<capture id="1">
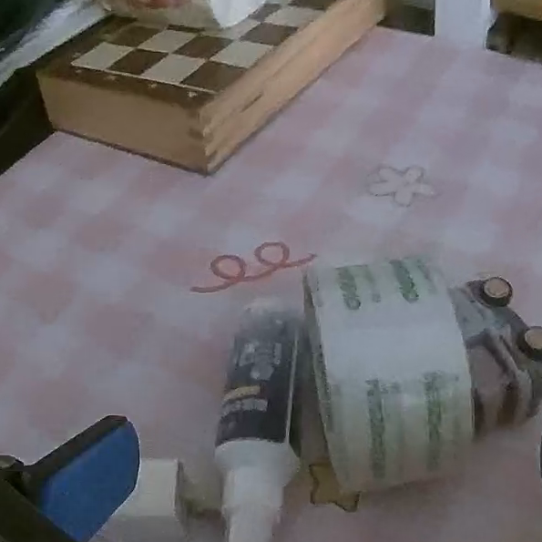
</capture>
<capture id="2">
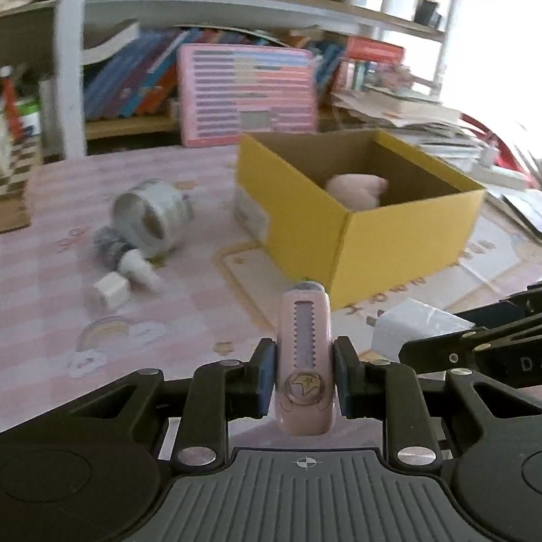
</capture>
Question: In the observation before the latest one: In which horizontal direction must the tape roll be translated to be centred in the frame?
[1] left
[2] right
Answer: [1]

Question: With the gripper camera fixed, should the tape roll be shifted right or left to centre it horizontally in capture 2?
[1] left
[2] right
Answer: [2]

